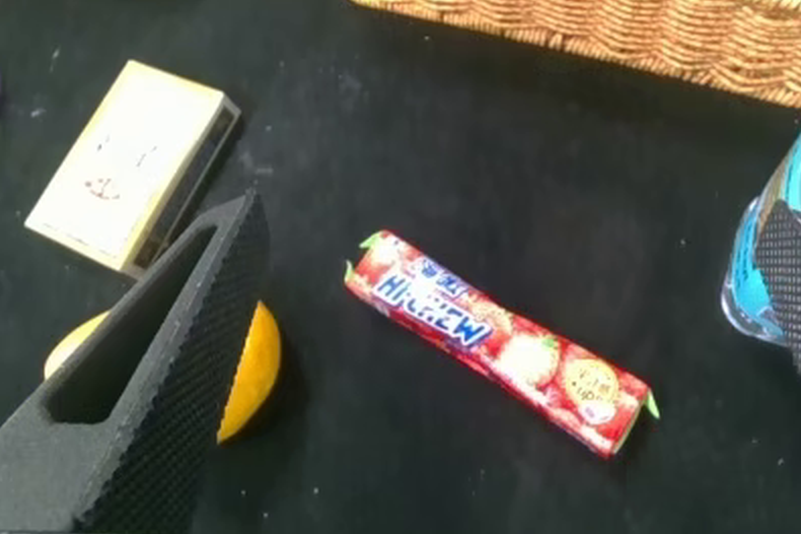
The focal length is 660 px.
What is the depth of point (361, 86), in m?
0.321
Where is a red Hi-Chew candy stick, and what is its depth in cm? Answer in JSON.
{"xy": [499, 342], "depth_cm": 25.1}
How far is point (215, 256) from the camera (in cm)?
10.3
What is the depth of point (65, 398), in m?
0.079
